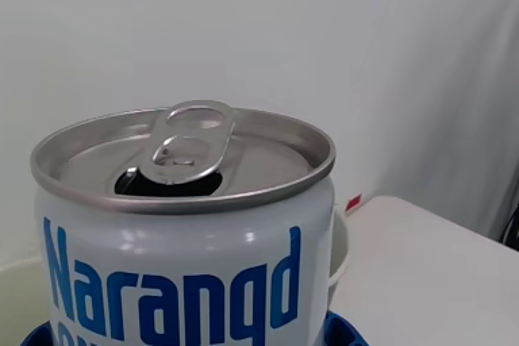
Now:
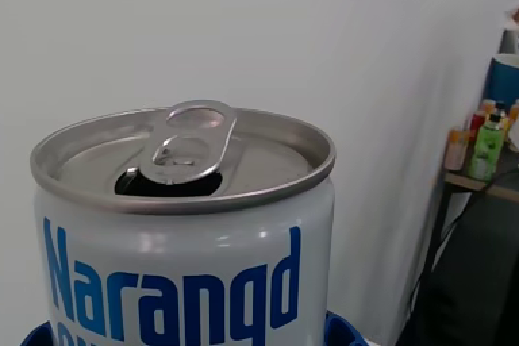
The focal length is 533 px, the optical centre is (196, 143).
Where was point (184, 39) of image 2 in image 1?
out of view
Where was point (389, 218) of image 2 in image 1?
[467, 131]
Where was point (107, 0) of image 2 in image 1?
out of view
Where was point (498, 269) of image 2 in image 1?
out of view
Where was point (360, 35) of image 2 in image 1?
out of view
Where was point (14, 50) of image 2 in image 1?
out of view
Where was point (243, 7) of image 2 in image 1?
out of view
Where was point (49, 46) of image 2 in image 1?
out of view
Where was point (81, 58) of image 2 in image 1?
out of view
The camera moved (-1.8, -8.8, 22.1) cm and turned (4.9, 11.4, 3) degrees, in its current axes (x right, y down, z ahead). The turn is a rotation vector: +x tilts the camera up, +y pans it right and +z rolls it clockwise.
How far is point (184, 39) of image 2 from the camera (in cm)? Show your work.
Same point in image 1: out of view, so can't triangulate
Depth ≈ 35.6 cm
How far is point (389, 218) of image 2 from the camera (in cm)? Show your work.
Same point in image 1: (467, 131)
Lens distortion: small
Corrected for the turn = (467, 131) rotated by (-4.9, -11.4, -3) degrees = (345, 165)
Parallax in y = 165 - 218 = -53 px
Pixels from centre = 165 - 143 = 22 px
Depth = (focal length × move down - pixels from centre × move ahead) / parallax = (533 × (-8.8) - 22 × 22.1) / (-53) = (-4690.4 - 486.2) / (-53) = -5176.6 / (-53) = 97.7 cm
